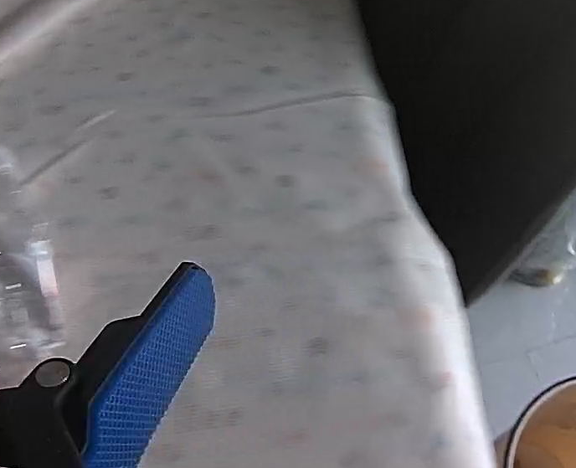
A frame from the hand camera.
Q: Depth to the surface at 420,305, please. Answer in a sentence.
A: From the viewpoint of this photo, the surface at 420,305 is 0.227 m away.
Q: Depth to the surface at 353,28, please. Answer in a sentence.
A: From the viewpoint of this photo, the surface at 353,28 is 0.353 m away.
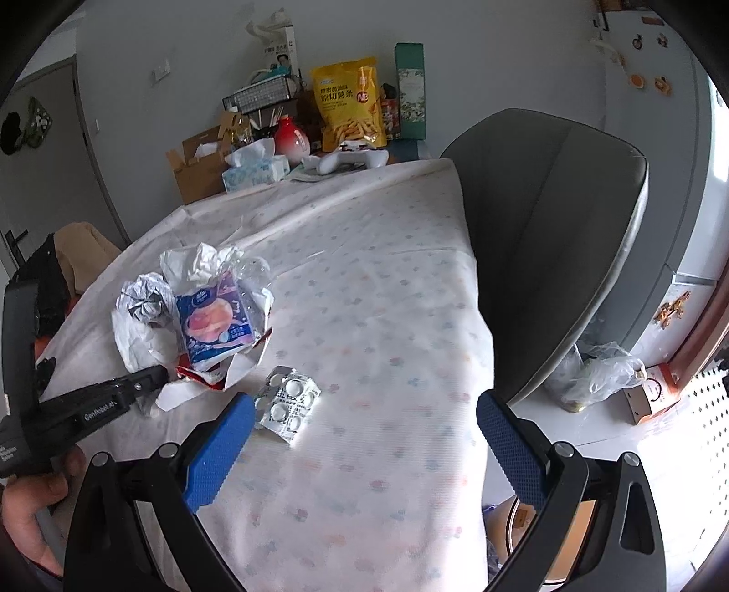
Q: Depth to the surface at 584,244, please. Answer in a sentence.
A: From the viewpoint of this photo, the surface at 584,244 is 0.263 m away.
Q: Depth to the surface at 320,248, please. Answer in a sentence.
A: From the viewpoint of this photo, the surface at 320,248 is 0.318 m away.
